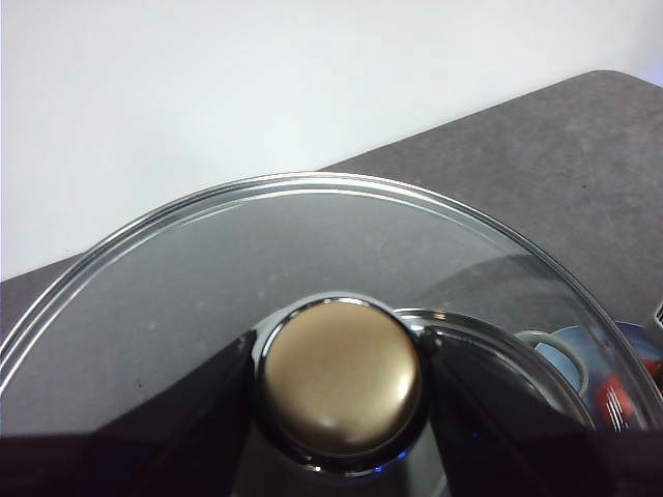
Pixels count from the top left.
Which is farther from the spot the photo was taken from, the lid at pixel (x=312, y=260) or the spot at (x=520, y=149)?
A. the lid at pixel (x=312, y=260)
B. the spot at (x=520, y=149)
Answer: B.
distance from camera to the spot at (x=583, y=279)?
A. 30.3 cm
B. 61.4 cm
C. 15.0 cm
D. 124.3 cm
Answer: B.
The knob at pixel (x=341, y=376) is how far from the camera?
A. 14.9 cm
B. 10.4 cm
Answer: B.
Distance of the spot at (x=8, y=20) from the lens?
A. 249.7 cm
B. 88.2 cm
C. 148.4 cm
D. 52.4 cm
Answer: D.
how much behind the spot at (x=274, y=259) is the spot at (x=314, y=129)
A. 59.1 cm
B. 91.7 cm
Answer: A.
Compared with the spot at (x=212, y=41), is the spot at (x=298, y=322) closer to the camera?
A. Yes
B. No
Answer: A.
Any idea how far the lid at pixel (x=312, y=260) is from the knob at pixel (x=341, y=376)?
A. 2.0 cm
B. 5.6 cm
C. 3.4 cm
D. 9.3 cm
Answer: D.
